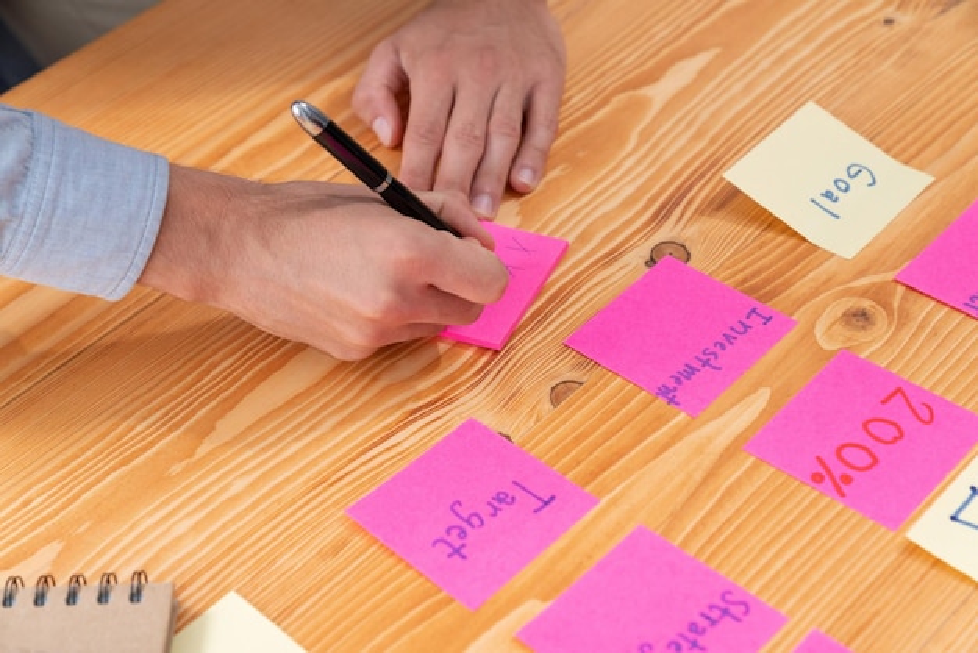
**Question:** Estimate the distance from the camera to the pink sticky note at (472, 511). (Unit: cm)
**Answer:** 77.4 cm.

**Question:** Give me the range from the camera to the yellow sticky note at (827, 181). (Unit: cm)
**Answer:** 91.3 cm.

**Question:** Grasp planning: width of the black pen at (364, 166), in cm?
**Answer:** 1.1 cm.

